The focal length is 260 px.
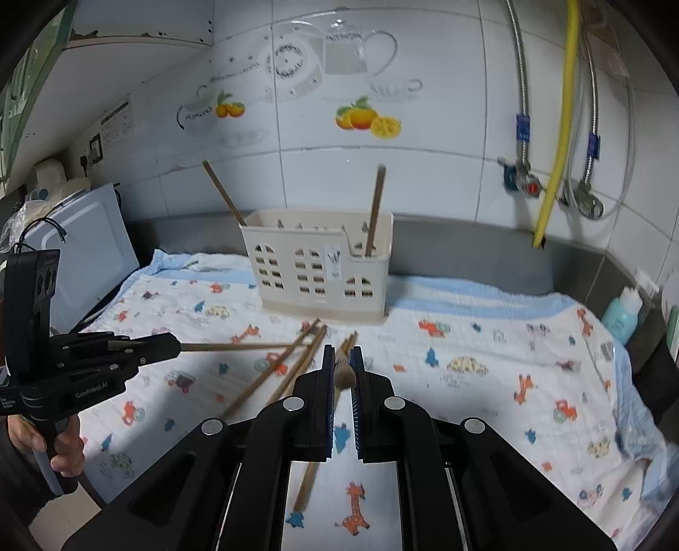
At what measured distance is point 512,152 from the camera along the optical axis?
299 millimetres

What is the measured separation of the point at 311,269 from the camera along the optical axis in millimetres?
328

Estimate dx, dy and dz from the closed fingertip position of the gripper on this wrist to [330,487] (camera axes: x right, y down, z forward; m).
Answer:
(-0.008, 0.146, 0.060)

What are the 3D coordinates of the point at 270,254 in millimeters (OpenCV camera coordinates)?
(-90, -44, 332)

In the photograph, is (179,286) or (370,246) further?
(179,286)

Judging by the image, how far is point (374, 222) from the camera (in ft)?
0.823

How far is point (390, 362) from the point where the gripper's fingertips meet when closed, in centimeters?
19.8

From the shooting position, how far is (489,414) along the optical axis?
9.11 inches

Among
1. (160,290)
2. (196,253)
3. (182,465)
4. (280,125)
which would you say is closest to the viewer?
(182,465)

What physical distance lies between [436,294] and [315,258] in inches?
8.64

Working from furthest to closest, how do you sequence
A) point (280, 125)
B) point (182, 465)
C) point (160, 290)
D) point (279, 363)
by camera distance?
1. point (160, 290)
2. point (280, 125)
3. point (279, 363)
4. point (182, 465)

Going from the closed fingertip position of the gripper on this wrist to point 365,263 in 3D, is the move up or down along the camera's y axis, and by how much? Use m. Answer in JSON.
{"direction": "up", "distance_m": 0.066}

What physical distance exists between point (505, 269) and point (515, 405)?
0.247 m

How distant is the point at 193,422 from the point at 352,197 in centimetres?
40.3

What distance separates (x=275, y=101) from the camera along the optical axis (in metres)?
0.340

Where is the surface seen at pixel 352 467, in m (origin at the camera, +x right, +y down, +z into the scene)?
(0.012, 0.170, 0.206)

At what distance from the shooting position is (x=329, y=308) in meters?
0.362

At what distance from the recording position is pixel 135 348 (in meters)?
0.155

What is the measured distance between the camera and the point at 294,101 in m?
0.336

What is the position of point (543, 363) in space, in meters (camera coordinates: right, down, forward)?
(0.285, 0.105, 0.269)

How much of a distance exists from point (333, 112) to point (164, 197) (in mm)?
444

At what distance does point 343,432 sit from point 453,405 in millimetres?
124

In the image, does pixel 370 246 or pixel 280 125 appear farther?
pixel 280 125

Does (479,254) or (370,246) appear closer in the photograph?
(370,246)

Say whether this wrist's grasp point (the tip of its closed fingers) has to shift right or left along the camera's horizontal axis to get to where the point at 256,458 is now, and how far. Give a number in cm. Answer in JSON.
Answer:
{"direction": "left", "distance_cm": 2.1}

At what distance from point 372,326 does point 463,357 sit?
5.27 inches

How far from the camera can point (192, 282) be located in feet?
1.571
